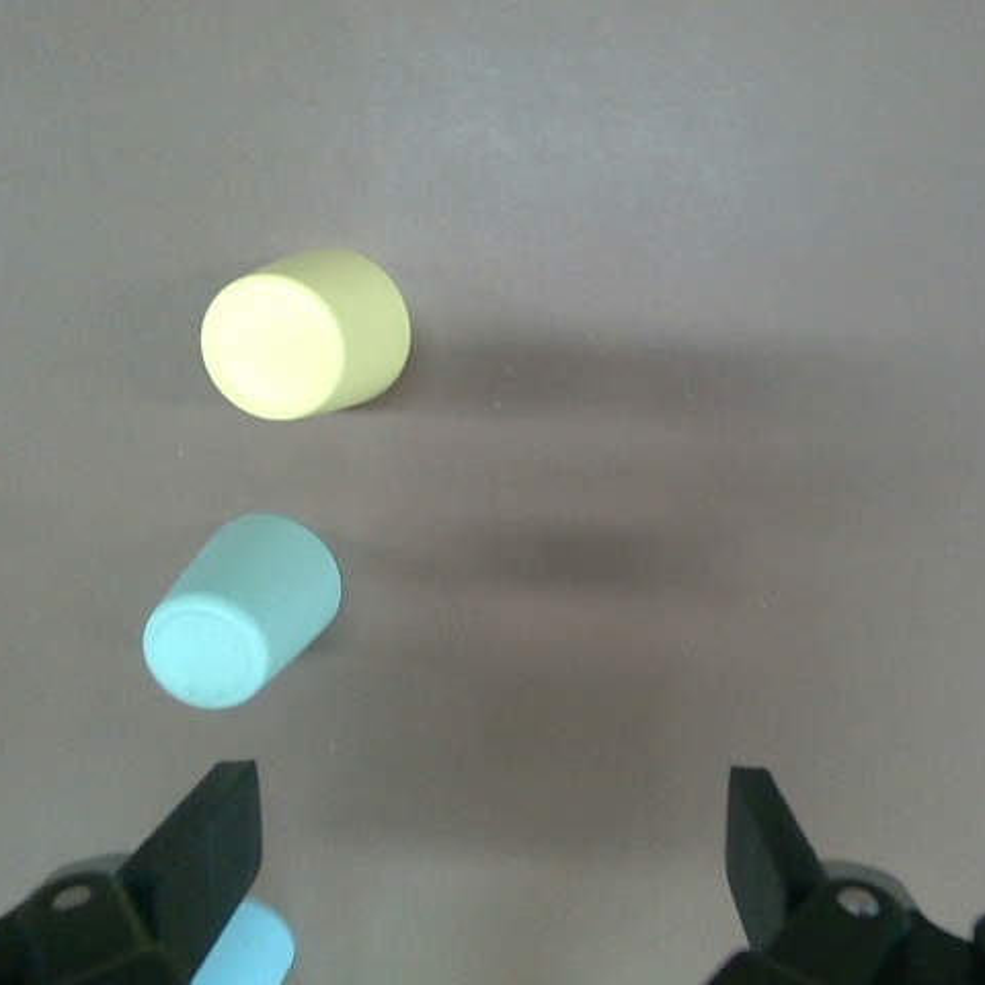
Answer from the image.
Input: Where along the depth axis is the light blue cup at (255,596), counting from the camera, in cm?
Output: 35.3 centimetres
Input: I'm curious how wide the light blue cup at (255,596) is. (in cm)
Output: 6.4 centimetres
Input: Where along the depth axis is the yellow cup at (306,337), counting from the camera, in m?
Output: 0.303 metres
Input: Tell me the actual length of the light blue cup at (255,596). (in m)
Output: 0.101 metres
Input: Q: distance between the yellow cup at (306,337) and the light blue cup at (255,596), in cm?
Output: 12.3 centimetres
